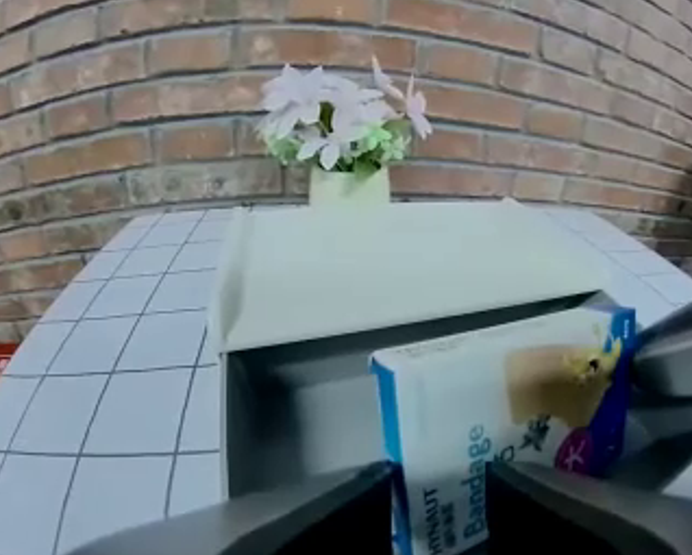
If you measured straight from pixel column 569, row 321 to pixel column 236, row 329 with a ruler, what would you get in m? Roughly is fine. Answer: About 0.15 m.
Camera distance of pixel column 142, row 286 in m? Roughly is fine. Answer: About 0.33 m.
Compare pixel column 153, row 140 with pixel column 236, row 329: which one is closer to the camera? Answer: Pixel column 236, row 329.
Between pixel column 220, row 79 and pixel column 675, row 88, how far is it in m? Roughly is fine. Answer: About 0.81 m.
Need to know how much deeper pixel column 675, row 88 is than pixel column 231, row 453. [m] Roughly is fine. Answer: About 0.28 m.
